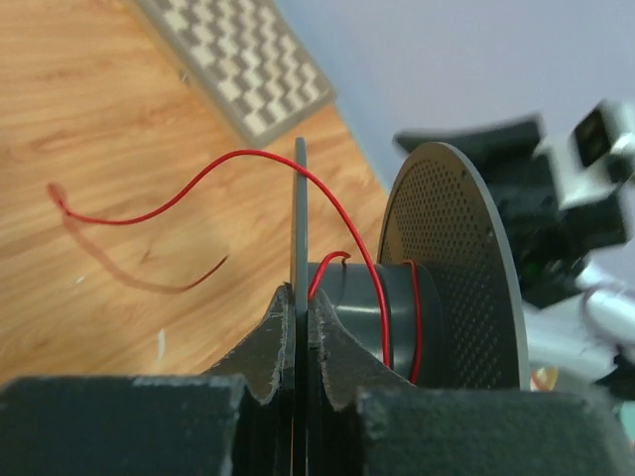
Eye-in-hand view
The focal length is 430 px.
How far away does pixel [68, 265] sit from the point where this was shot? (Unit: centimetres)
42.3 centimetres
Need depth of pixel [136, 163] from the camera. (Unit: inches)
20.3 inches
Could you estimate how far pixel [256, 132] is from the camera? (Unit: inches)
25.3 inches
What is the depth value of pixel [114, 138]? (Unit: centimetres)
50.9 centimetres
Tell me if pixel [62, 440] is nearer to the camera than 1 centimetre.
no
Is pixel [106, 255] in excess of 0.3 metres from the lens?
yes
